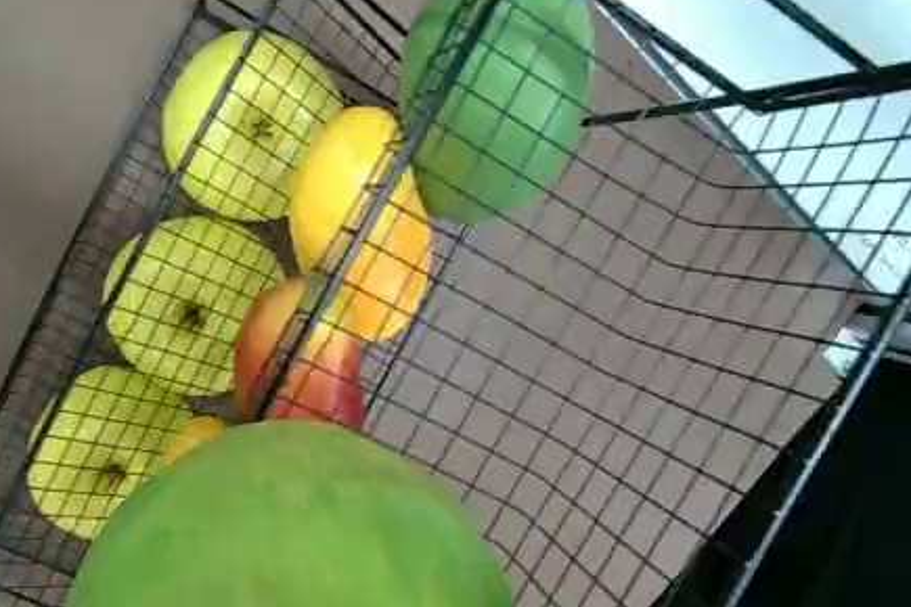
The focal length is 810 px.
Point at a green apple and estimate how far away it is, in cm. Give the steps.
Position in the image: (281, 99)
Edge pixels: (200, 201), (286, 41)
Size in pixels = √((286 − 200)² + (201 − 41)²) = 182 px
Real size ≈ 10.4 cm
Depth = focal length × real size / size in pixels = 810 × 10.4 / 182 = 46.3 cm
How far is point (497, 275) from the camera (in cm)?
60.4
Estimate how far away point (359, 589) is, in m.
0.114
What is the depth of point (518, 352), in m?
0.619
